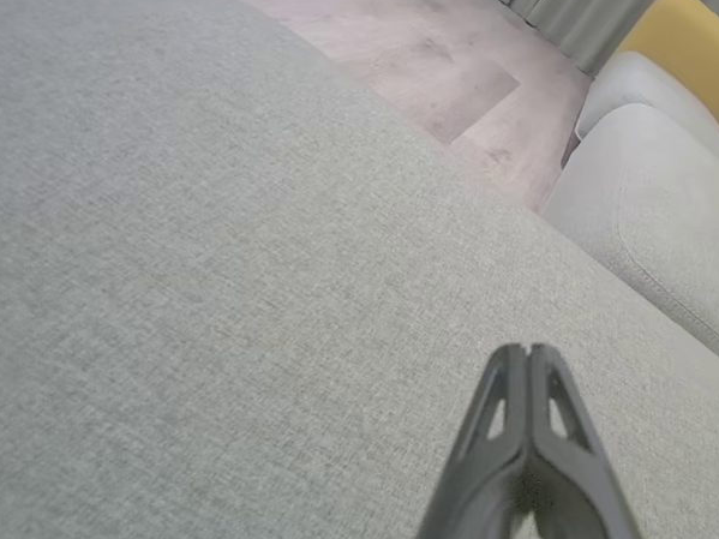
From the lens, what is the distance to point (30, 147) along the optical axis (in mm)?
230

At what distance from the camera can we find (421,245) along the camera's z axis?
291 mm

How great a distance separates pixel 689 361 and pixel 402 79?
1347 mm

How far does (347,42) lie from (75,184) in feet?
4.697

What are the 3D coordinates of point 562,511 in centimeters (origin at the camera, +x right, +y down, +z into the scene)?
(2.4, 3.0, 6.6)

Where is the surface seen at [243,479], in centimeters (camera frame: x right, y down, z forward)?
(-3.1, 5.7, 16.9)

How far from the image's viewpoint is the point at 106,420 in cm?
16.8

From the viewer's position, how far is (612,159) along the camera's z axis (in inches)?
36.28

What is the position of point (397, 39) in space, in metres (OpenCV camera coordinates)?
(0.117, -0.670, 1.784)

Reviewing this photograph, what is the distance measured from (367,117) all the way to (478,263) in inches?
5.40

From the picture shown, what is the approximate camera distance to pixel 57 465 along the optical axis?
15.6 centimetres

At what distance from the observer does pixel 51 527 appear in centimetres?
14.6

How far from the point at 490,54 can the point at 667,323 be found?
7.004 feet

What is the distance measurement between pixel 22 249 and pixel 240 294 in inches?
2.38

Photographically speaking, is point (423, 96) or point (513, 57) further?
point (513, 57)

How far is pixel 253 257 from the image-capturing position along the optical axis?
0.763 ft

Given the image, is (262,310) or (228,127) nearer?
(262,310)

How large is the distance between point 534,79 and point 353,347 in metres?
2.441

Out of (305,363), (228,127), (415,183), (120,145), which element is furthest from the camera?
(415,183)

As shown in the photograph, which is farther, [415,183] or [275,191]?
[415,183]

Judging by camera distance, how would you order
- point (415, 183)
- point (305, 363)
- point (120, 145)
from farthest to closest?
1. point (415, 183)
2. point (120, 145)
3. point (305, 363)

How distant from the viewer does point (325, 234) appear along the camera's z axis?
0.860 ft

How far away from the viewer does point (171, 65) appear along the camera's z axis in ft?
1.041
